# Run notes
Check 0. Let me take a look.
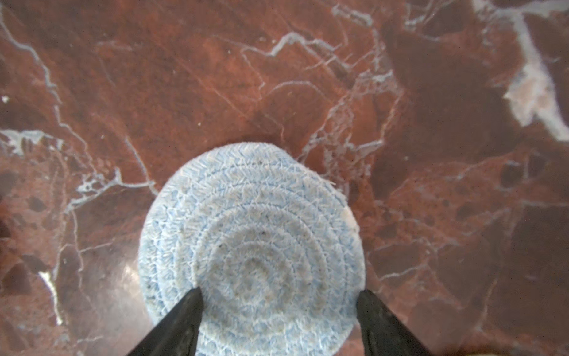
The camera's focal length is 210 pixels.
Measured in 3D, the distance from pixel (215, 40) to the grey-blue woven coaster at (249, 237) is 0.083 meters.
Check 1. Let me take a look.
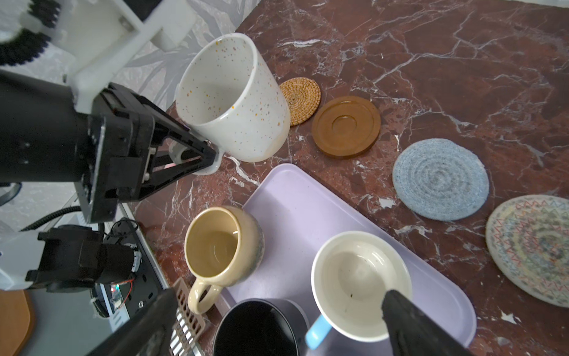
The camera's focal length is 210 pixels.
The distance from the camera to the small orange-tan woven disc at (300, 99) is 0.407 meters.
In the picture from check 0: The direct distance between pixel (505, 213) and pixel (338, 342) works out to 0.098 meters.
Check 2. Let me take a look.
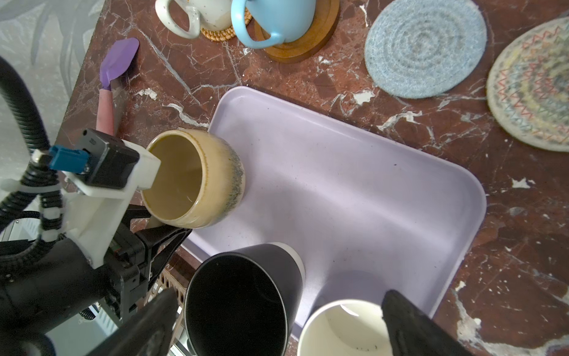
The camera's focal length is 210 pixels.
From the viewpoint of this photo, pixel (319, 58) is 0.259 meters away.
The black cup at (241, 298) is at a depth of 0.224 meters.
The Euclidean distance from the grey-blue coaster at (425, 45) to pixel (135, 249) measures 0.329 meters.
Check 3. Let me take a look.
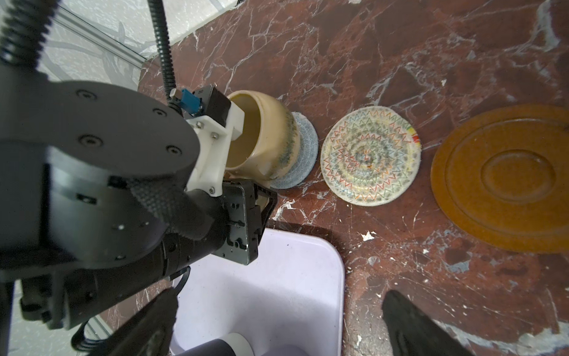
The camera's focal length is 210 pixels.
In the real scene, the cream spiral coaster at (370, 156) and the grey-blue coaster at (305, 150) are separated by 0.082 meters, point to point.
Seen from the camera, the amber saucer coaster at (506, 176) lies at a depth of 0.177 meters.
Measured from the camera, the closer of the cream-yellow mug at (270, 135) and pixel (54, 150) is pixel (54, 150).
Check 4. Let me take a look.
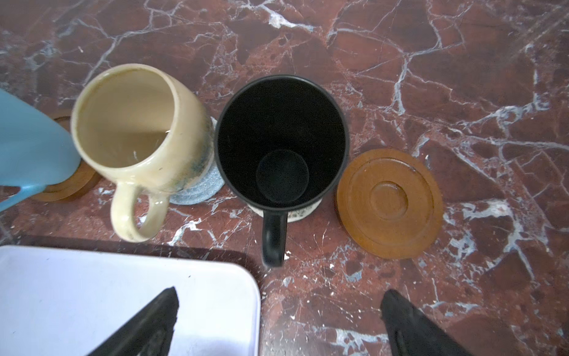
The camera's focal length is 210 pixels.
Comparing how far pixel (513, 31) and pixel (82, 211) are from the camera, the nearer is pixel (82, 211).
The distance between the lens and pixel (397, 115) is 0.259 meters.
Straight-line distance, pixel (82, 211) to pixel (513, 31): 0.579 meters.
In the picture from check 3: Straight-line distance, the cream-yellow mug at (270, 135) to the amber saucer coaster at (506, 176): 0.204 meters.
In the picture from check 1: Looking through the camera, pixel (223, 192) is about 0.396 meters away.
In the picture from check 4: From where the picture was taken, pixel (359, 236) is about 0.216 meters away.
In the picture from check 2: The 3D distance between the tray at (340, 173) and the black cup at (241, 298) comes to 0.168 meters.
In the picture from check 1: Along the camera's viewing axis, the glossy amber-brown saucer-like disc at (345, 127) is 0.356 meters out.
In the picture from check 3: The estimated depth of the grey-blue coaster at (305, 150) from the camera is 0.280 meters.
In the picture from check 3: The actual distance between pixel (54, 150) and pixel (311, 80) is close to 0.291 meters.
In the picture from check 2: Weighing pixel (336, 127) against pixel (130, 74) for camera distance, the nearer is pixel (336, 127).
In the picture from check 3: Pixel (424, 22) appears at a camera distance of 0.236 meters.
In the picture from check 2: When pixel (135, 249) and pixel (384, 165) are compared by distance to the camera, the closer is pixel (135, 249).
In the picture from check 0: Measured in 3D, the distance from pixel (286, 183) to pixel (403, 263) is 0.069 meters.
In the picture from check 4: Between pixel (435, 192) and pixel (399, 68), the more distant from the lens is pixel (399, 68).
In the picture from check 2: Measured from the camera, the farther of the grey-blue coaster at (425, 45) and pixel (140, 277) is the grey-blue coaster at (425, 45).
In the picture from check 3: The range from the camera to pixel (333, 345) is 0.226 meters.
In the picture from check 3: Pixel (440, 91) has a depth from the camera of 0.218 meters.
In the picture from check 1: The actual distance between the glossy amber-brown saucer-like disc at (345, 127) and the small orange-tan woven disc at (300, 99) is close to 0.107 meters.
